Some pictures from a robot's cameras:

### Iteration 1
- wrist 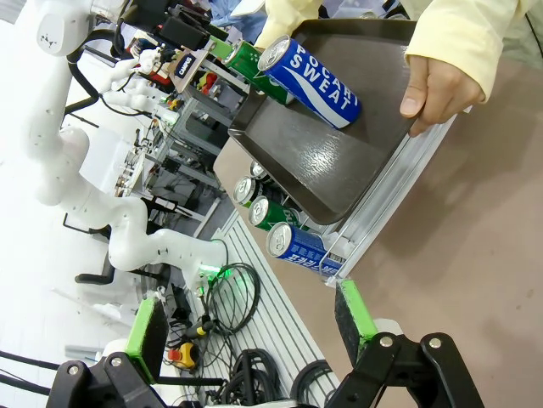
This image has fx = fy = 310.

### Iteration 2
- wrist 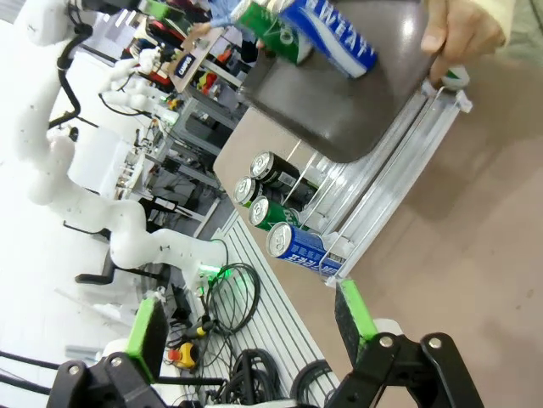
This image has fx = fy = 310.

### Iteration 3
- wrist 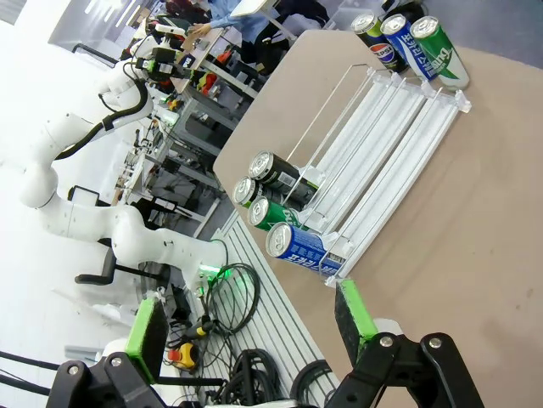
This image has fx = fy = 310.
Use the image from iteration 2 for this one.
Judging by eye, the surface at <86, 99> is 3238 millimeters from the camera.
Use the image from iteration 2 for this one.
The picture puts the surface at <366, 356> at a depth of 90 millimeters.
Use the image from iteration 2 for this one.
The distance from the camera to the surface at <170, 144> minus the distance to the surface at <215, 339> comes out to 1620 millimeters.
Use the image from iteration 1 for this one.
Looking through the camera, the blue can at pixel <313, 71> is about 323 millimeters away.
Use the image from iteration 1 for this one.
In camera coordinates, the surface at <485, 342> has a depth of 291 millimeters.
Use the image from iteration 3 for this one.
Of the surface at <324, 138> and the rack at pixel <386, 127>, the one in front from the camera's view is the rack at pixel <386, 127>.
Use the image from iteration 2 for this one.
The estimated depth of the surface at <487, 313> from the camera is 304 millimeters.
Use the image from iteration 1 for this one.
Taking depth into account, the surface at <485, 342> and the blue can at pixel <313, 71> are 390 millimeters apart.
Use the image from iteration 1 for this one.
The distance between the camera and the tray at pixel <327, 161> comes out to 392 millimeters.
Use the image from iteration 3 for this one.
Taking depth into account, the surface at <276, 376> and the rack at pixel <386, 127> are 630 millimeters apart.
